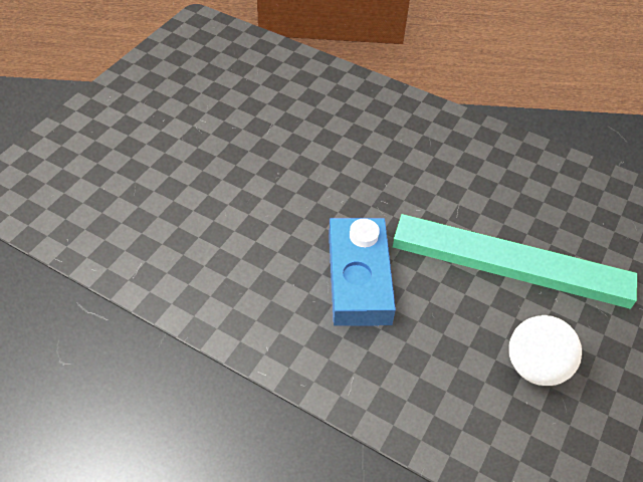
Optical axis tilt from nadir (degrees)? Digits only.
38
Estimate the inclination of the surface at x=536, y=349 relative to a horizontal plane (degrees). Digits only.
43
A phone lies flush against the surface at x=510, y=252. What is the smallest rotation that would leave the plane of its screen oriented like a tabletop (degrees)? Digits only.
0
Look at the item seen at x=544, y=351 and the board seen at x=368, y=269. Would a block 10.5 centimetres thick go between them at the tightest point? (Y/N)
N.
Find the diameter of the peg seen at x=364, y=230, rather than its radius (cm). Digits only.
1.8
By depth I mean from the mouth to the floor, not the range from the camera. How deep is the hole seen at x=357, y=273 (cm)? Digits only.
0.4
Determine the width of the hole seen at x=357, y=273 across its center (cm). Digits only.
1.8
